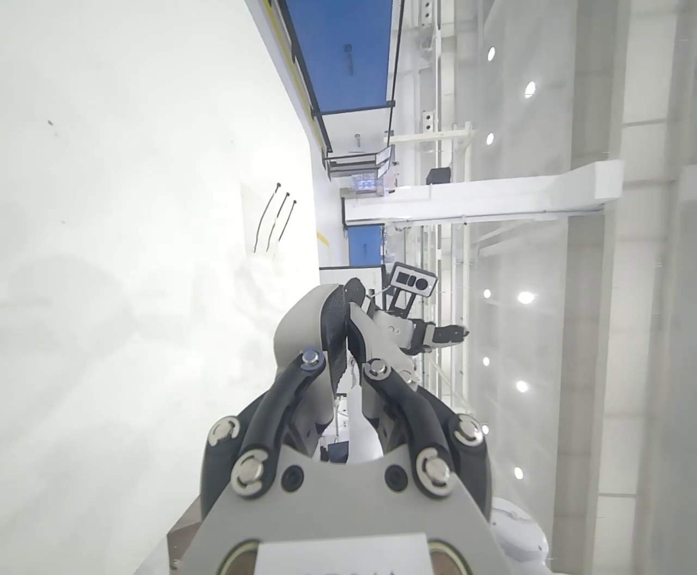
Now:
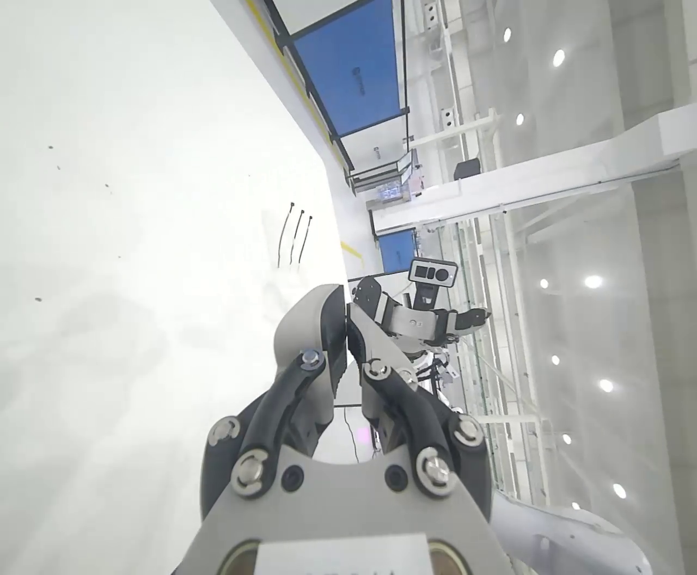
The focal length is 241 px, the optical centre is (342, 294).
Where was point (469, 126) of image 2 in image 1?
[446, 134]
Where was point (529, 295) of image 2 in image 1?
[474, 303]
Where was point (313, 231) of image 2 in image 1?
[294, 217]
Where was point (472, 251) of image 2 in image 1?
[432, 255]
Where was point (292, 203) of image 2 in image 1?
[278, 184]
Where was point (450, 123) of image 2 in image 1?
[429, 127]
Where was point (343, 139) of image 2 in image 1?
[324, 117]
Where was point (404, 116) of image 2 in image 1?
[389, 109]
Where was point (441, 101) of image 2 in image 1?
[424, 102]
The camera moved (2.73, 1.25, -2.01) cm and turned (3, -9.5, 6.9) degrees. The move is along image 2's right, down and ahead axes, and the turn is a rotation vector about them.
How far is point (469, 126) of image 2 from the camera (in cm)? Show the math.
In image 1: (446, 134)
Lens distortion: small
With the camera's turn undone = (446, 134) rotated by (-3, 9.5, -6.9) degrees = (471, 125)
Shift in x = 471 - 469 = 2 px, too small to triangulate
Estimated depth ~ 311.1 cm
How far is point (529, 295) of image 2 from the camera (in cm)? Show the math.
In image 1: (474, 303)
Lens distortion: small
With the camera's turn undone = (474, 303) rotated by (-3, 9.5, -6.9) degrees = (533, 297)
Shift in x = 533 - 529 = 4 px, too small to triangulate
Estimated depth ~ 381.4 cm
